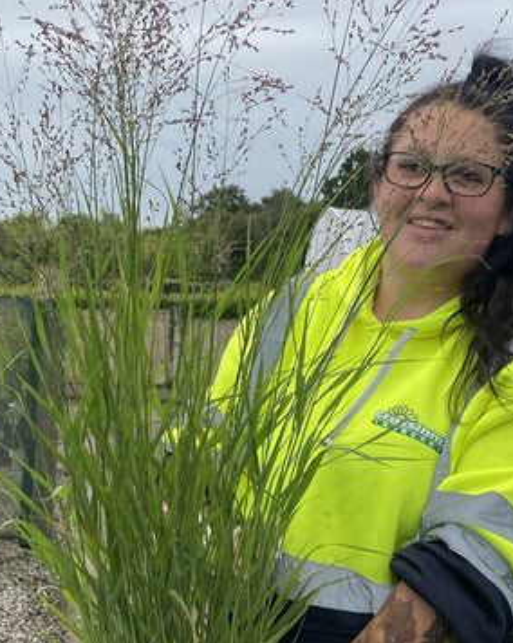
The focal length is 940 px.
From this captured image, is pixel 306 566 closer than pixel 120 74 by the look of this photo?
No

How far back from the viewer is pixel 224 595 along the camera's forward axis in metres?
1.06

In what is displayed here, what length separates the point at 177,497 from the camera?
3.36 ft

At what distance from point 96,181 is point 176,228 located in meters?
0.10

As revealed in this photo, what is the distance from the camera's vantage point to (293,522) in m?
1.20

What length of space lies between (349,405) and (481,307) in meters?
0.22

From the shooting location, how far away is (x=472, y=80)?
1.16 meters

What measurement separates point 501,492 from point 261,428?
28 cm

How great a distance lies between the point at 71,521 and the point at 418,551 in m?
0.42

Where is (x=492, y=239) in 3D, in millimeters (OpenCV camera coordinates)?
(314, -109, 1273)

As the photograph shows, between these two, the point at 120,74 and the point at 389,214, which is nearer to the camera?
the point at 120,74

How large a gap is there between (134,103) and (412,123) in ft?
1.22

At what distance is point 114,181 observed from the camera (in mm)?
1024

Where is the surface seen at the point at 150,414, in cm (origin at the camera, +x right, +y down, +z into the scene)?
(-12, 11, 105)

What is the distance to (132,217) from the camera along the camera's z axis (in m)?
1.03

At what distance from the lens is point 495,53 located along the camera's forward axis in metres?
1.16

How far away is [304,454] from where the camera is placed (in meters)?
1.07

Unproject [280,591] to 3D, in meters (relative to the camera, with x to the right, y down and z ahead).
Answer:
(0.03, 0.32, 1.10)

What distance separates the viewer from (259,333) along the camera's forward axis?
42.9 inches

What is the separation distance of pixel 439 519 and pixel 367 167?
0.41m
